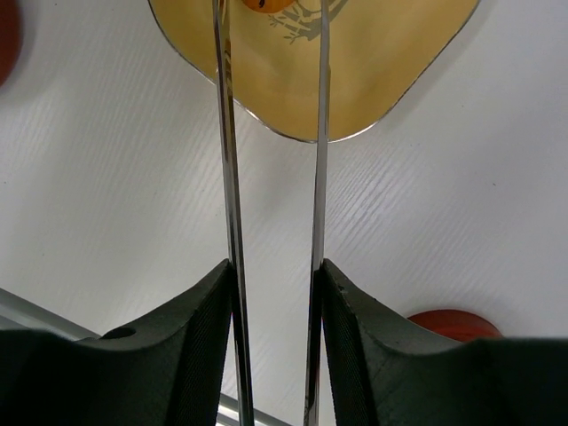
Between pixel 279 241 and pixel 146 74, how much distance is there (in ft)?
0.439

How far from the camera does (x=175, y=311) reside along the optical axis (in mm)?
88

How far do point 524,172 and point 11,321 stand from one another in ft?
1.268

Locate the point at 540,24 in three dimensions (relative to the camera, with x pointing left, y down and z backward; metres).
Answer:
(-0.145, -0.109, -0.195)

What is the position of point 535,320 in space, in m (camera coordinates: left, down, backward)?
(-0.192, 0.080, -0.262)

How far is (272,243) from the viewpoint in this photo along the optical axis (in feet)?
0.795

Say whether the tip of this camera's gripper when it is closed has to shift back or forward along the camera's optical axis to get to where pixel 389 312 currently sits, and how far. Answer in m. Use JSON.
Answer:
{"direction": "back", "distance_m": 0.059}

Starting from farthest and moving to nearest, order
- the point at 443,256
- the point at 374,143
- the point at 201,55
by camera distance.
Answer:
the point at 443,256
the point at 374,143
the point at 201,55

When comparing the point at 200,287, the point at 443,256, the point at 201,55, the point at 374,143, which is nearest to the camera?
the point at 200,287

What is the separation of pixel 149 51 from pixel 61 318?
0.209 m

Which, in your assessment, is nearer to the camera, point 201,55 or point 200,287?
point 200,287

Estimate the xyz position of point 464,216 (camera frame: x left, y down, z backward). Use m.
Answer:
(-0.122, 0.001, -0.234)

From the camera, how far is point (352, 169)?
0.735 feet

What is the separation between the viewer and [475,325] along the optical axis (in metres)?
0.249

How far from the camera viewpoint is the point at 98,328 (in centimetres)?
27.0

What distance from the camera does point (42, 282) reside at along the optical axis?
0.256 metres

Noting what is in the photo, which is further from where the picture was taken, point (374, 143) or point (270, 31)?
point (374, 143)

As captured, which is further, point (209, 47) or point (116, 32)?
point (116, 32)

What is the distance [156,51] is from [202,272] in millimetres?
146

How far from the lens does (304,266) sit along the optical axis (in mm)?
248

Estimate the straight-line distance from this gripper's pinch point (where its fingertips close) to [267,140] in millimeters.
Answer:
97

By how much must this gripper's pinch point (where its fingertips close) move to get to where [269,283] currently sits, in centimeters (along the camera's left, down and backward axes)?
(0.7, 2.9, -10.4)

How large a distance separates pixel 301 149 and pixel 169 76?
9.0 cm

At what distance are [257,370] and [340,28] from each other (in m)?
0.252

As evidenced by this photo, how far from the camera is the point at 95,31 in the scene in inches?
7.83

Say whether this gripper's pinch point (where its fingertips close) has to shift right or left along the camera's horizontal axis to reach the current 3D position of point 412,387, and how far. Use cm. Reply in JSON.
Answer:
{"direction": "right", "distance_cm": 2.2}

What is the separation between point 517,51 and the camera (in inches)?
7.88
